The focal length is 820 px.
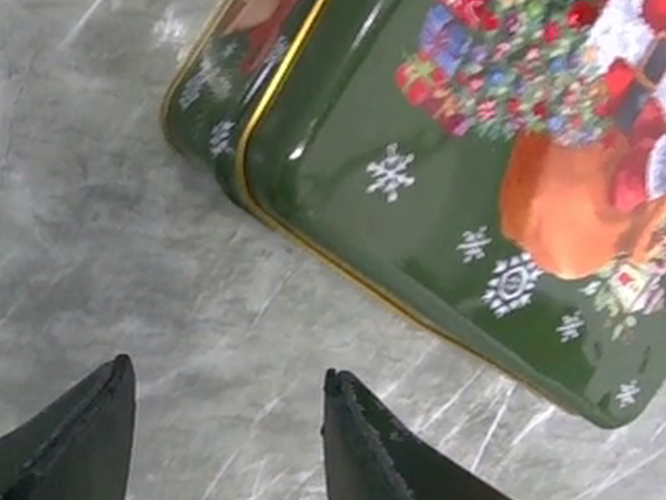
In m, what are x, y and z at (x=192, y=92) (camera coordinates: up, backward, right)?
(0.040, -0.206, -0.036)

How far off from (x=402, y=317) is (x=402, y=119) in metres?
0.127

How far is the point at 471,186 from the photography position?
200mm

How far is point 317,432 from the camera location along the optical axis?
0.987ft

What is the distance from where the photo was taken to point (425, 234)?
197mm

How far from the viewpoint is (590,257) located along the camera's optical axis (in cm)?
22.9

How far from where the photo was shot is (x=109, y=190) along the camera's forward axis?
0.227 meters

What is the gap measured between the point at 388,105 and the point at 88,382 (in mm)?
90

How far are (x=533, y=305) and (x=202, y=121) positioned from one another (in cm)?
10.1

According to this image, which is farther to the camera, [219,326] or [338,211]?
[219,326]

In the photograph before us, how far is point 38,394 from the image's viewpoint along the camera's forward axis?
23.9 cm

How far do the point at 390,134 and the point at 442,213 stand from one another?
26 mm

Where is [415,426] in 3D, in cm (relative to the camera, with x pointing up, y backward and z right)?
(-7.0, -32.5, 3.2)

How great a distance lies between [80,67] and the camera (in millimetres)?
211

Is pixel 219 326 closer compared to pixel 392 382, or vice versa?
pixel 219 326

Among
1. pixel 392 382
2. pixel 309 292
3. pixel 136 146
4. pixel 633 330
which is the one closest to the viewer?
pixel 136 146

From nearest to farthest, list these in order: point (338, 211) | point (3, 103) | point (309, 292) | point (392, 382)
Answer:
point (338, 211), point (3, 103), point (309, 292), point (392, 382)

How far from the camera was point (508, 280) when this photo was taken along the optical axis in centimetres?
21.7

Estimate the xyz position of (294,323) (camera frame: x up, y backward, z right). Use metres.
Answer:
(-0.025, -0.277, -0.013)

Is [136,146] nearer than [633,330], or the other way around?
[136,146]

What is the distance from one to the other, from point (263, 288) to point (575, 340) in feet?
0.316

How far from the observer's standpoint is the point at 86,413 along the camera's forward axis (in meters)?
0.111
